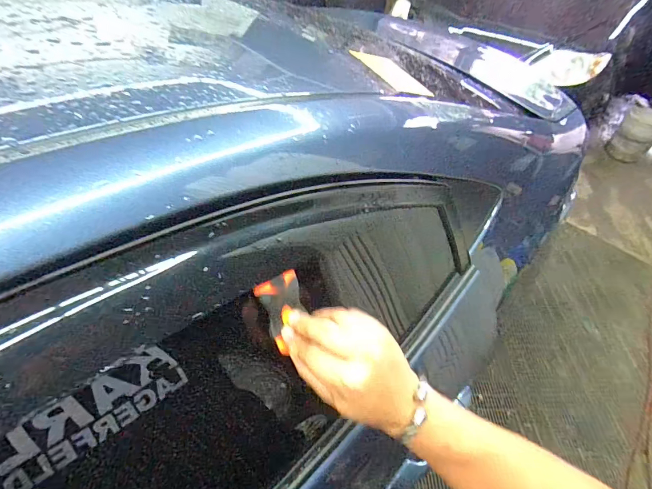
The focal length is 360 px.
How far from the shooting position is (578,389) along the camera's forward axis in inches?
61.95

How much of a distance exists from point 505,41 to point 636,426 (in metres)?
2.27

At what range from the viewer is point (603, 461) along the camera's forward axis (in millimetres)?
1413

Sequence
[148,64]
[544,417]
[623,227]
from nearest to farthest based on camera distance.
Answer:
[148,64] → [544,417] → [623,227]

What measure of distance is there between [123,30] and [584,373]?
2.04m

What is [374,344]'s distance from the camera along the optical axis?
1.075 ft

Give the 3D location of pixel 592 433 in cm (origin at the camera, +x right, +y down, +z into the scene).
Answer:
(110.1, 78.0, 147.3)

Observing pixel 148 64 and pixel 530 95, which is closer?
pixel 148 64

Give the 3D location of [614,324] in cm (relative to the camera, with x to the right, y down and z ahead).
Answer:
(142.9, 39.7, 176.6)

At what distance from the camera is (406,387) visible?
345 mm

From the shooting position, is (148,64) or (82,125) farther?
(148,64)

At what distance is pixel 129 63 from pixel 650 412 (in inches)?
87.26

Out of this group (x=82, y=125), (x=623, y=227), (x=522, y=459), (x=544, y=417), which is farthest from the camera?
(x=623, y=227)

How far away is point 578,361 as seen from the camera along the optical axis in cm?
165.2

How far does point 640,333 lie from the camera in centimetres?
176.4

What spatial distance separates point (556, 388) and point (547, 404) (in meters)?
0.09

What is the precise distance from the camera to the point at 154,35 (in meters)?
0.43

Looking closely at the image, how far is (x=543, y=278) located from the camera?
5.932 feet

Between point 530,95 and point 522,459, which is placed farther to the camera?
point 530,95

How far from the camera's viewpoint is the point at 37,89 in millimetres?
320

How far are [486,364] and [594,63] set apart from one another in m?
1.94

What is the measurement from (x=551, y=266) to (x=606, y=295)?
12.91 inches

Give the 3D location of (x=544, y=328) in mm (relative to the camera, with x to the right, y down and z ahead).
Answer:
(1048, 404, 1712)
